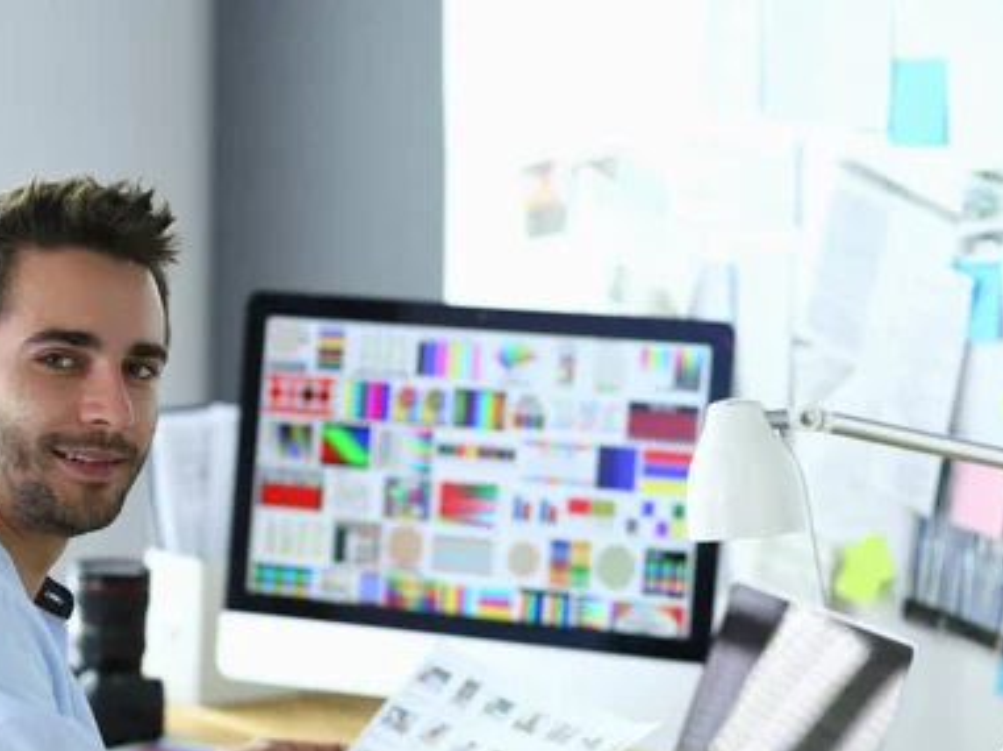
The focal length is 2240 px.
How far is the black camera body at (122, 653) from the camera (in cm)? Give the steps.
Opposite edges: (106, 557), (129, 746)
Physical size: about 21.3 cm
Size in the image = sqrt((129 - 106)^2 + (746 - 557)^2) = 190 px
Depth = focal length * physical size / size in the image = 2240 * 21.3 / 190 = 251.1 cm
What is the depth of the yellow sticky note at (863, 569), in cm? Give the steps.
Opposite edges: (866, 534), (866, 606)
Physical size: about 7.5 cm
Size in the image = 606 - 534 = 72 px
Depth = focal length * physical size / size in the image = 2240 * 7.5 / 72 = 233.3 cm
